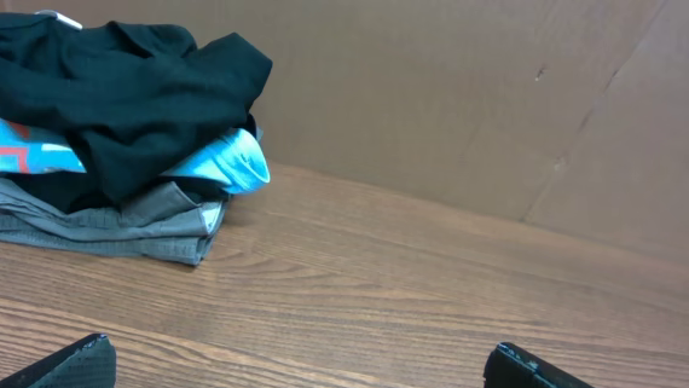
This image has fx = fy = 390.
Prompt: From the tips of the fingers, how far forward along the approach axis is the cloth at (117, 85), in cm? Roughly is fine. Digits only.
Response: 26

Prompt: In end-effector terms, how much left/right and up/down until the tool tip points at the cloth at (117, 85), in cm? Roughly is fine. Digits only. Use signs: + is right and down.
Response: -15, -3

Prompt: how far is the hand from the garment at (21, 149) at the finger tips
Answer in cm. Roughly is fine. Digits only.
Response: 34

